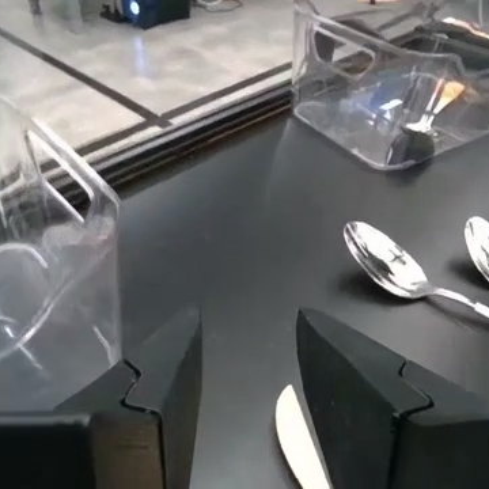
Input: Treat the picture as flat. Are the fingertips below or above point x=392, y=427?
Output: above
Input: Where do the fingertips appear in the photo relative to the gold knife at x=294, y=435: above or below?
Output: above
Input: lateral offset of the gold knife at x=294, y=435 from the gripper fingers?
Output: right: 3.0 centimetres
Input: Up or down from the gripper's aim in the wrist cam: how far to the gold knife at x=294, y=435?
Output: down: 10.1 centimetres
